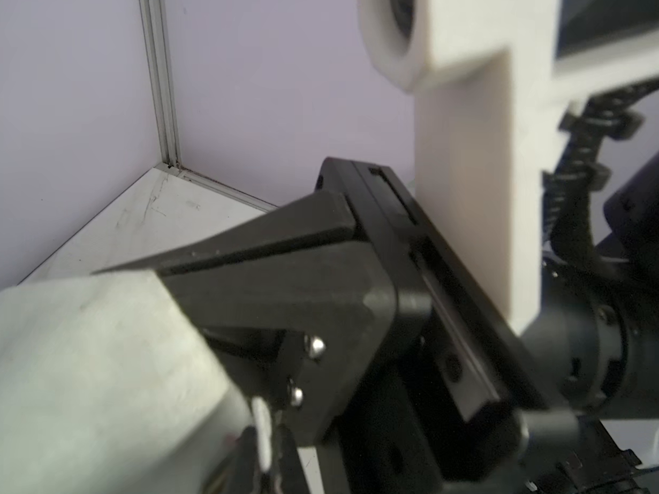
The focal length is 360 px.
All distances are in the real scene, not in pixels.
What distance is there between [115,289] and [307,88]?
59.2 cm

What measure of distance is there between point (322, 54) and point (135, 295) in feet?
1.878

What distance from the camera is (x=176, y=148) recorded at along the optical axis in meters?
0.780

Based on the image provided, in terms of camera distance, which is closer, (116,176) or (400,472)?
(400,472)

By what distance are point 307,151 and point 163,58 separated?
1.053 feet

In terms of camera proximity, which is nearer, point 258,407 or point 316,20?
point 258,407

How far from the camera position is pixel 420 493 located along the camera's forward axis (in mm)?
85

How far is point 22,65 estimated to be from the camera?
0.413m

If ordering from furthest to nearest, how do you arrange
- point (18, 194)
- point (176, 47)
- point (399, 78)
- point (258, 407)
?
point (176, 47) > point (18, 194) > point (258, 407) > point (399, 78)

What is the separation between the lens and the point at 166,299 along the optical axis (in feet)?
0.279

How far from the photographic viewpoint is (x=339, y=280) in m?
0.085

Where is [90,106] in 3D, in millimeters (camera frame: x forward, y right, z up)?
(540, -398, 220)

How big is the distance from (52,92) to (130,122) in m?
0.179

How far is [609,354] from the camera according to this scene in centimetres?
12.3

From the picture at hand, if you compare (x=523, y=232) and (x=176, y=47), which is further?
(x=176, y=47)

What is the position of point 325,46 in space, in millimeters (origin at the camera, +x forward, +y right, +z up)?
(563, -10, 291)

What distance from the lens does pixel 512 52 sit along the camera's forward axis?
0.199 feet

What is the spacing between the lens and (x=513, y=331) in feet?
0.281

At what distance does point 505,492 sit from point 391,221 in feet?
0.206

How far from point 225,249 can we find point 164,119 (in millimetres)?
750

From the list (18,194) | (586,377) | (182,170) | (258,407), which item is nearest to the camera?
(258,407)

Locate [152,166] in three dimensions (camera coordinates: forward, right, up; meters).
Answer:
(0.754, -0.399, 0.169)

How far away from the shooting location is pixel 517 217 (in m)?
0.074
